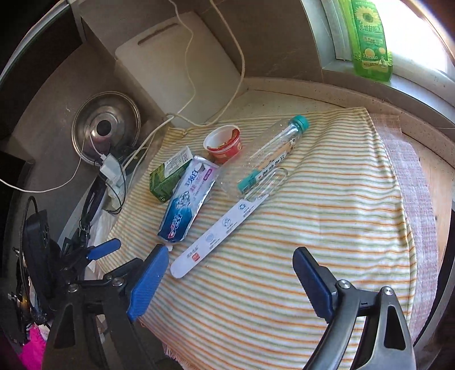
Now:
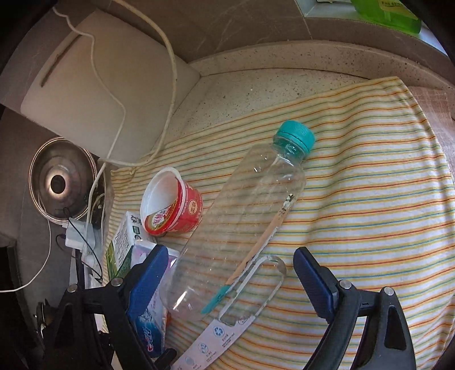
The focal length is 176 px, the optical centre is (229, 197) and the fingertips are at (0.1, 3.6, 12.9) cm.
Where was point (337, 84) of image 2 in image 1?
[330, 109]
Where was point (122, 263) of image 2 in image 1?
[174, 172]
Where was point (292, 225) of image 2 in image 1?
[291, 159]
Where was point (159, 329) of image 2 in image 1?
[192, 213]
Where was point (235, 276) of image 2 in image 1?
[262, 166]
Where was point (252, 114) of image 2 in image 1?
[280, 115]
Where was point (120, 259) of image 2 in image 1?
[172, 170]
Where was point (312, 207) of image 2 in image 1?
[302, 154]
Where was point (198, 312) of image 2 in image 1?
[237, 185]
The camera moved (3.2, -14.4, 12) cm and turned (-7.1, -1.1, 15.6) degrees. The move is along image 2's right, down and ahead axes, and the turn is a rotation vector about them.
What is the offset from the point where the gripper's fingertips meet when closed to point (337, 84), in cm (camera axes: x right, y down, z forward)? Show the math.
In image 1: (330, 109)
Lens distortion: too large to triangulate
Depth by eye ~ 15.9 cm
Right of the camera ~ 14.0 cm
Down from the camera ~ -14.5 cm
Offset = (right, down, depth) - fingertips = (14.0, -14.5, 15.9) - (0.1, 3.6, 12.9) = (13.9, -18.1, 3.0) cm
Between the fingers? no
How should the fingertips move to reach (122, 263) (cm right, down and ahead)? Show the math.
In image 1: (174, 172)
Lens distortion: too large to triangulate
Depth by eye ~ 18.7 cm
Right of the camera ~ -13.9 cm
Down from the camera ~ 8.6 cm
Offset = (right, down, depth) - fingertips = (-13.9, 8.6, 18.7) - (0.1, 3.6, 12.9) = (-14.0, 5.0, 5.8) cm
Between the fingers? no
